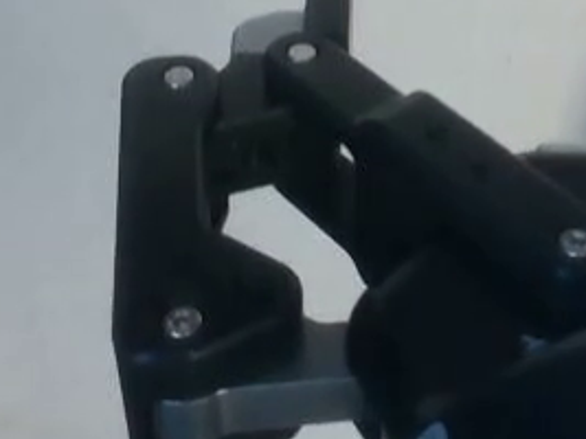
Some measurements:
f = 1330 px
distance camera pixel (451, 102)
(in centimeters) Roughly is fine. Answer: 58 cm.
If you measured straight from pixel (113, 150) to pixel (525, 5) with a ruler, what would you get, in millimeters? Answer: 191 mm.
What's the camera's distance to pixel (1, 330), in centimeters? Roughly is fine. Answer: 67 cm.
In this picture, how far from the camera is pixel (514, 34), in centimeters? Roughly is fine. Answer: 55 cm.
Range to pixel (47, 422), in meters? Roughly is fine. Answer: 0.72 m.
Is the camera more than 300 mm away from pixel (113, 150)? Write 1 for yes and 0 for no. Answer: 1
